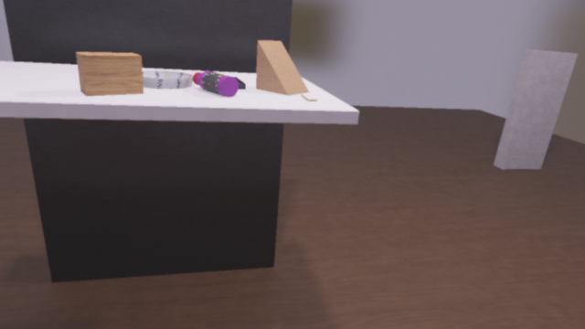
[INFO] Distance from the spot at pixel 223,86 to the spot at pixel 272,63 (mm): 167 mm
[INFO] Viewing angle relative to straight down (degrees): 70°
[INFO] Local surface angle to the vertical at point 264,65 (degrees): 1°
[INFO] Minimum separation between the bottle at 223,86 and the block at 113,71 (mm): 122 mm
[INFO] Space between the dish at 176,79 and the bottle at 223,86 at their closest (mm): 8 mm
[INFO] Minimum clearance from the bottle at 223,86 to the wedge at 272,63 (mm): 105 mm
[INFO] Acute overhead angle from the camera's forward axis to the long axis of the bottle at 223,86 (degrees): 47°
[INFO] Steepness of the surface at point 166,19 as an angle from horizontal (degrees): 90°
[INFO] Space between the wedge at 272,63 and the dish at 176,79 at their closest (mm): 149 mm
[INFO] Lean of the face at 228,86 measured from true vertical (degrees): 0°
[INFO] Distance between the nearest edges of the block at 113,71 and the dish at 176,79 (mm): 27 mm
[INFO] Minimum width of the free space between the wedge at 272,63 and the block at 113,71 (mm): 273 mm
